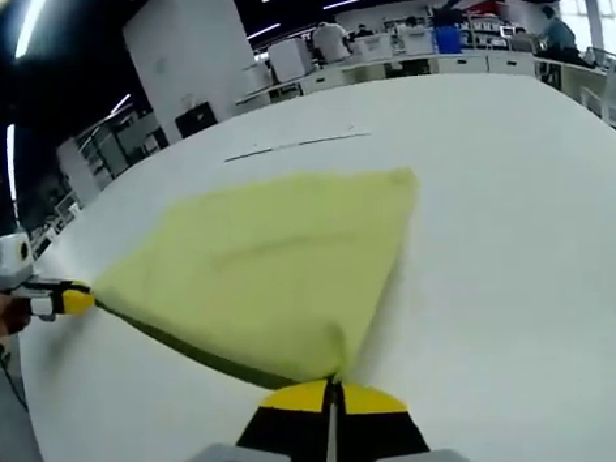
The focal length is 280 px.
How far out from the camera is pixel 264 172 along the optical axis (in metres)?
0.388

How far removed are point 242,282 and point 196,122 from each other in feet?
9.354

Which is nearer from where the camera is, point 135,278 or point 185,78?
point 135,278

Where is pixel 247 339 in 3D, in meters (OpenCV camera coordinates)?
(-0.034, 0.060, 0.141)

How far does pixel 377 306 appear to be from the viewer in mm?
147

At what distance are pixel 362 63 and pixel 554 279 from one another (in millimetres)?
2316

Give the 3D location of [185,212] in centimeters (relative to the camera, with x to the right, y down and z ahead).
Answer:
(-17.1, -2.9, 35.8)

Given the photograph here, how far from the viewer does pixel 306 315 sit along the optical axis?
0.460ft

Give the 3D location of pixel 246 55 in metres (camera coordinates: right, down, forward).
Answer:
(-0.789, -2.161, 2.818)

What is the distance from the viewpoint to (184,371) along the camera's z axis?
0.498ft

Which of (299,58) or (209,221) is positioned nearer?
(209,221)

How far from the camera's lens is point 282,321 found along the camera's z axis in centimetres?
14.2

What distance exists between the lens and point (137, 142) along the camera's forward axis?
475.6 cm

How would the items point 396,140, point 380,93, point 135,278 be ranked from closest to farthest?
1. point 135,278
2. point 396,140
3. point 380,93

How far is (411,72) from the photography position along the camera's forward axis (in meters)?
3.823

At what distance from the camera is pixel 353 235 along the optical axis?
187mm

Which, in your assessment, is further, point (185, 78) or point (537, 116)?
point (185, 78)

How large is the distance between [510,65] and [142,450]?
248.2 centimetres

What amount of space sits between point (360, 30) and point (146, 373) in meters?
6.620

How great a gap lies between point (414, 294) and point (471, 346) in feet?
0.153

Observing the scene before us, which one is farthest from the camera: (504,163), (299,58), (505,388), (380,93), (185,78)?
(185,78)

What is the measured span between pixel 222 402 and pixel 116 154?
21.276ft

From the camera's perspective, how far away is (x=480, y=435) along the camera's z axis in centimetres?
7.3
